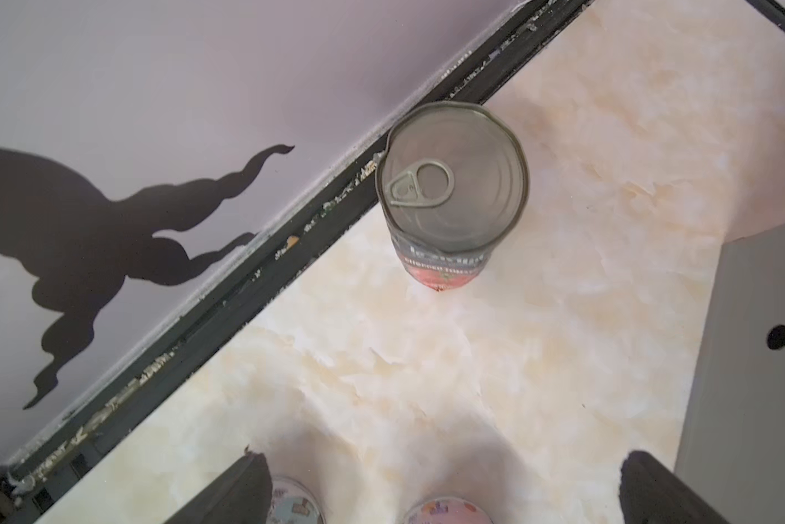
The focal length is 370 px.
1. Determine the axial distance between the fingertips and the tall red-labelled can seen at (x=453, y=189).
4.4in.
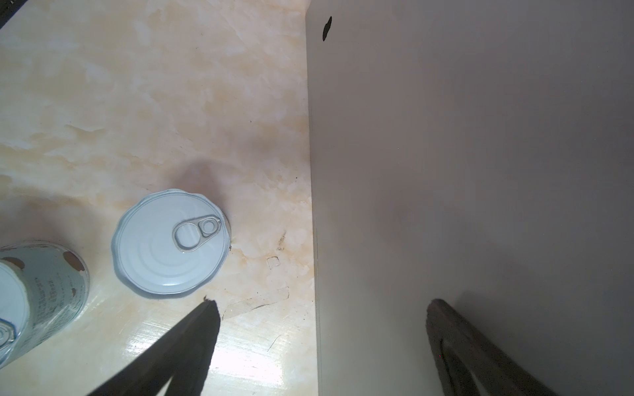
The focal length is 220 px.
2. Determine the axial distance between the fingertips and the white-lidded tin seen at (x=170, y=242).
2.7in.
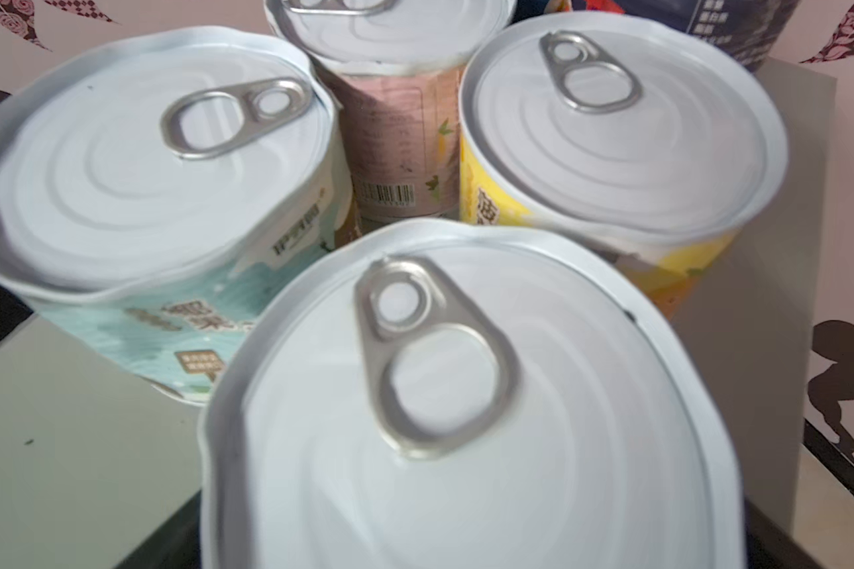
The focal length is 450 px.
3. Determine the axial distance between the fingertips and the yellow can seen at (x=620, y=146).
1.4in.
